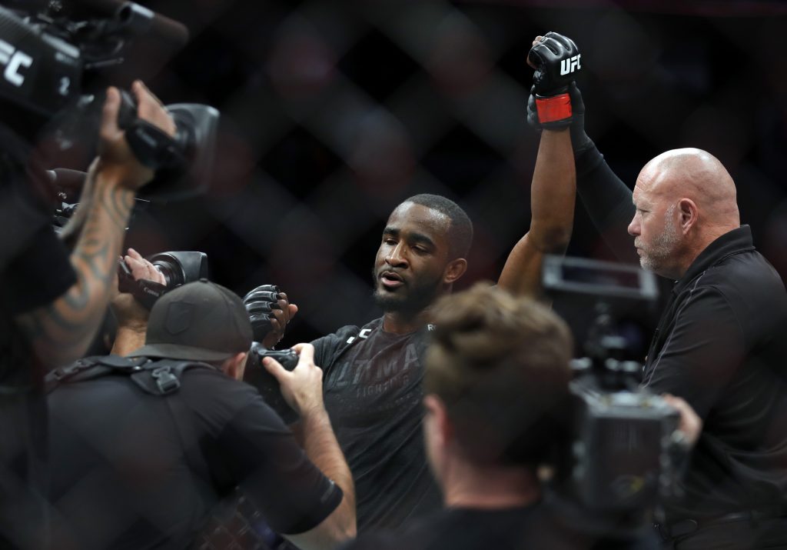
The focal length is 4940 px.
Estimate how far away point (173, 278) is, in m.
8.43
